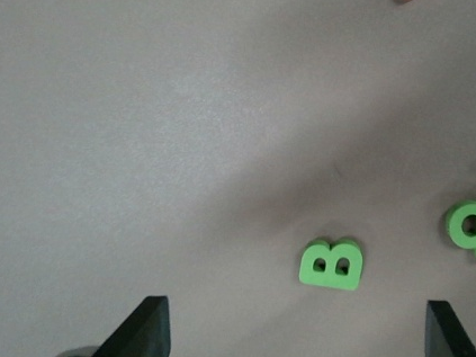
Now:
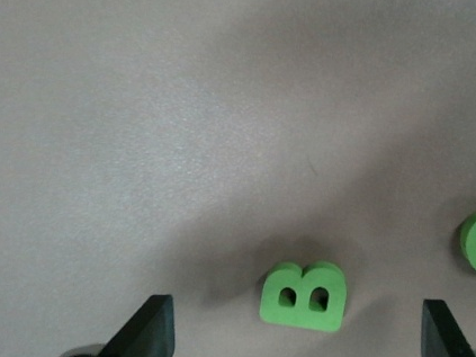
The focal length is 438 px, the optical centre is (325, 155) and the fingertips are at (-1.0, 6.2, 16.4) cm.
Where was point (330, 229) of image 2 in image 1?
[350, 214]
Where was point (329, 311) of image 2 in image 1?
[349, 275]
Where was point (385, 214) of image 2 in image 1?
[390, 203]
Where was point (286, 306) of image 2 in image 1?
[319, 271]
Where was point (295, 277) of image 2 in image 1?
[325, 250]
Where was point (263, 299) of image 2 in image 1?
[302, 266]
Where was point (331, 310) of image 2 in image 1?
[351, 274]
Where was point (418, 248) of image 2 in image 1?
[414, 228]
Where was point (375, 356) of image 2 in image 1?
[383, 309]
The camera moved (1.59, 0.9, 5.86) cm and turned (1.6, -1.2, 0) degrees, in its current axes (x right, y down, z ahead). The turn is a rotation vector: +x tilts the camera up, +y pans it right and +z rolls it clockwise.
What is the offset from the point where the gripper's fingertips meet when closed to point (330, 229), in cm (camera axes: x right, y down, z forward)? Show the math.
Match in image 1: (350, 214)
Lens distortion: small
Corrected for the turn = (350, 214) rotated by (-1.6, 1.2, 0) degrees = (359, 227)
Shift in x = 359 − 330 = 29 px
Pixels from centre = 359 − 325 = 34 px
Depth = (focal length × move right − pixels from centre × move ahead) ÷ shift = (438 × 1.59 − 34 × 5.86) ÷ 29 = (696.42 − 199.24) ÷ 29 = 497.18 ÷ 29 = 17.1 cm
Right of the camera = (x − centre x) × depth ÷ focal length = (330 − 325) × 17.1 ÷ 438 = 0.2 cm
Down from the camera = (y − centre y) × depth ÷ focal length = (229 − 155) × 17.1 ÷ 438 = 2.9 cm
From the fingertips = (right, down, depth) − fingertips = (0.2, 2.9, 17.1) − (-1.0, 6.2, 16.4) = (1.2, -3.3, 0.7) cm
Between the fingers? no
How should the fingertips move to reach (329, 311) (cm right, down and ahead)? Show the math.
Match in image 1: (349, 275)
Lens distortion: small
Corrected for the turn = (349, 275) rotated by (-1.6, 1.2, 0) degrees = (358, 288)
Shift in x = 358 − 329 = 29 px
Pixels from centre = 358 − 325 = 33 px
Depth = (focal length × move right − pixels from centre × move ahead) ÷ shift = (438 × 1.59 − 33 × 5.86) ÷ 29 = (696.42 − 193.38) ÷ 29 = 503.04 ÷ 29 = 17.3 cm
Right of the camera = (x − centre x) × depth ÷ focal length = (329 − 325) × 17.3 ÷ 438 = 0.2 cm
Down from the camera = (y − centre y) × depth ÷ focal length = (311 − 155) × 17.3 ÷ 438 = 6.2 cm
From the fingertips = (right, down, depth) − fingertips = (0.2, 6.2, 17.3) − (-1.0, 6.2, 16.4) = (1.2, 0.0, 0.9) cm
Between the fingers? maybe
